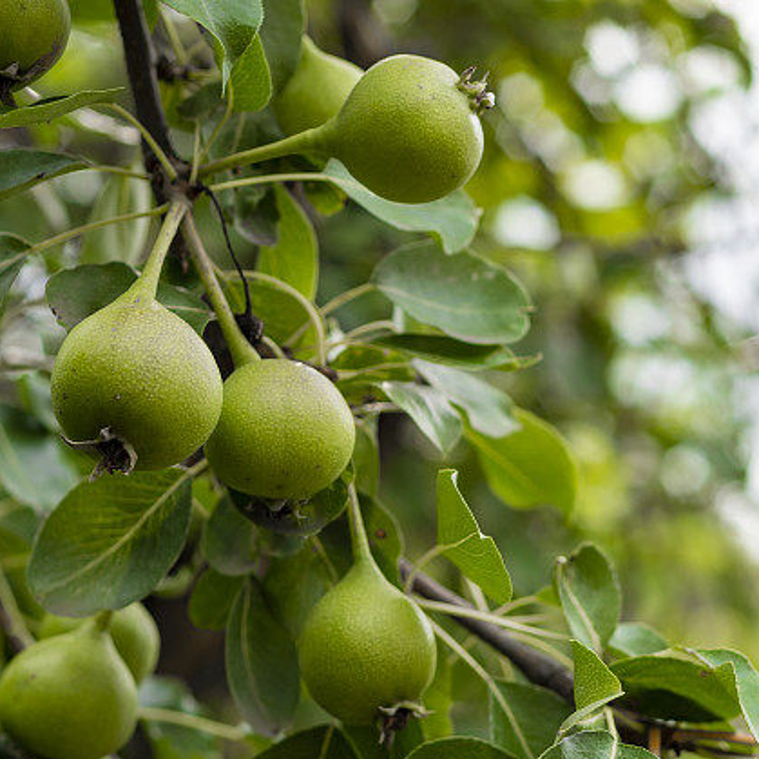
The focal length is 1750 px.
### Please work out how wide the unripe pear at (x=136, y=377) is. In meters, please. Answer in a sentence.
That'd be about 0.034 meters.

### Hey, how wide's the green pear at (x=365, y=642) (meters)? Tell me briefly.
About 0.030 meters.

### What's the span of the green pear at (x=365, y=642) along its longest direction (meters)? Tell me briefly.
Looks like 0.053 meters.

### Measure longest side of the pear stem at (x=218, y=297). In meters, please. Answer in a sentence.
It's 0.035 meters long.

### i need the depth for the green pear at (x=365, y=642)
In meters, please. Answer in a sentence.
It's about 0.386 meters away.

### How far is it from the green pear at (x=365, y=642) over to the unripe pear at (x=136, y=377) (meters)? Tell me briefly.
Around 0.081 meters, point to point.

